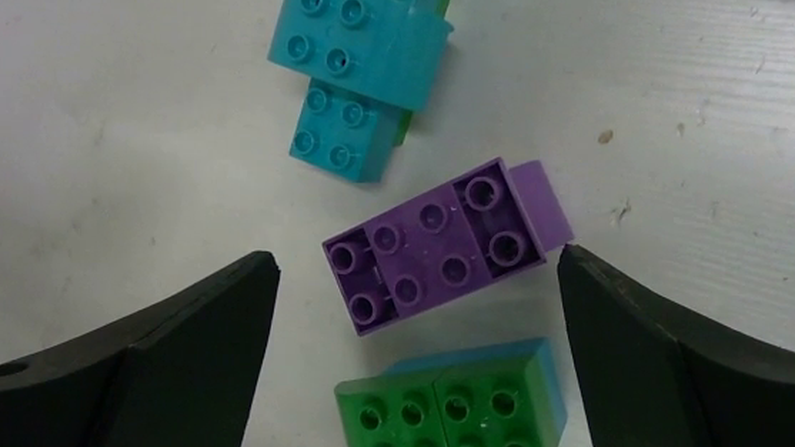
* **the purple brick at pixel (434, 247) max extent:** 0.082 m
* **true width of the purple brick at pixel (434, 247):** 0.031 m
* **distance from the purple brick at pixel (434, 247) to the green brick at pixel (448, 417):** 0.058 m
